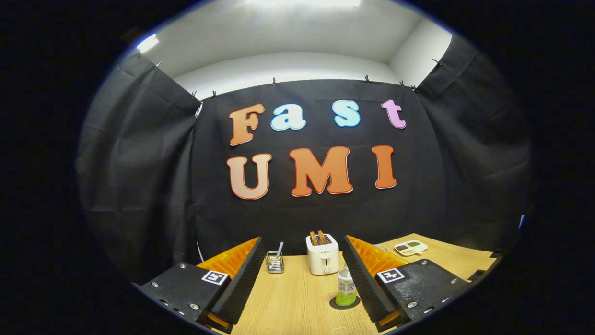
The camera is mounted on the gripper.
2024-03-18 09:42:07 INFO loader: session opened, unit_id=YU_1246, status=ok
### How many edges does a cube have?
12 edges

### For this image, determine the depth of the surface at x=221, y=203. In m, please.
0.828

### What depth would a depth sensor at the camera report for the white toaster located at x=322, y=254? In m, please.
0.471

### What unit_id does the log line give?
YU_1246

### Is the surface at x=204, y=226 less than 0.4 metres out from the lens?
nope

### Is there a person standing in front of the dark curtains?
No, nobody is there.

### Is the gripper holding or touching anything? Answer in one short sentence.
The gripper's jaws are open and don't appear to be holding anything.

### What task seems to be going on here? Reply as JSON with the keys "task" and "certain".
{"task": "handling items on a table, perhaps the toaster or the bottle", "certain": false}

